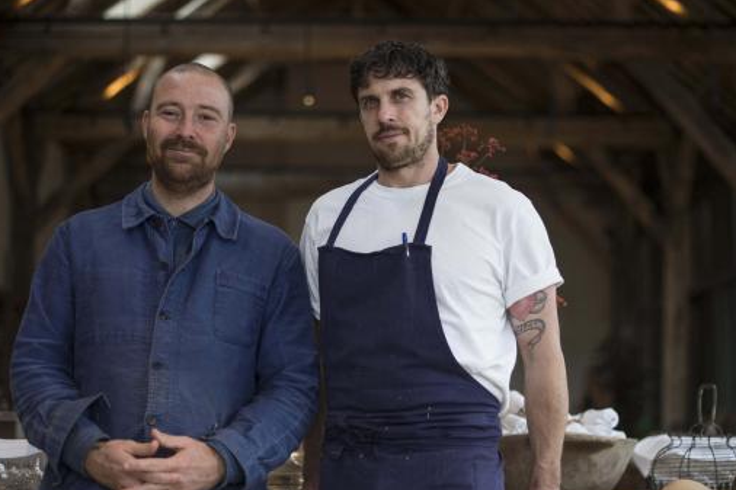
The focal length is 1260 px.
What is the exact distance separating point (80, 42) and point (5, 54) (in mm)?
564

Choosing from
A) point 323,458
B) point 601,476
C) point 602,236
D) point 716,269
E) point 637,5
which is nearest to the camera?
point 323,458

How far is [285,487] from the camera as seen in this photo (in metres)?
2.75

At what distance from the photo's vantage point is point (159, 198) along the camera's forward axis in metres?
2.17

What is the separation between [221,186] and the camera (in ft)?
48.6

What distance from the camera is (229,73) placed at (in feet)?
50.5

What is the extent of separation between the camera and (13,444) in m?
2.44

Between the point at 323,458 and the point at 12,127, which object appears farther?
the point at 12,127

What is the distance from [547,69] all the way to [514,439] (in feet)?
35.5

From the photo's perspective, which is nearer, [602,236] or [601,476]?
[601,476]

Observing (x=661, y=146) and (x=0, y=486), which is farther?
(x=661, y=146)

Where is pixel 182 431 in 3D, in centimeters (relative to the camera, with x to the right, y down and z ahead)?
(-29, 29, 199)

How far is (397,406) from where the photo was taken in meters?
2.01

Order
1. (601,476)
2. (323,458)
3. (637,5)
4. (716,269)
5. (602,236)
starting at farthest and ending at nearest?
(602,236) → (716,269) → (637,5) → (601,476) → (323,458)

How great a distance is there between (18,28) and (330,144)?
24.4ft

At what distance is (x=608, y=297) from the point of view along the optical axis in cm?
1580

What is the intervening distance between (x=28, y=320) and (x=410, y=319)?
631 millimetres

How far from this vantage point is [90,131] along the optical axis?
12498mm

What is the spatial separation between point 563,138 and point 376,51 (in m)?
10.4

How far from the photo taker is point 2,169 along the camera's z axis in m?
12.2

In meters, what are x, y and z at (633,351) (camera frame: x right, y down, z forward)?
(2.84, 1.14, 13.44)

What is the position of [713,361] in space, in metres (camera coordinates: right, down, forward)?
(3.64, 1.22, 13.19)

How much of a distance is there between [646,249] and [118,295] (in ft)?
44.2
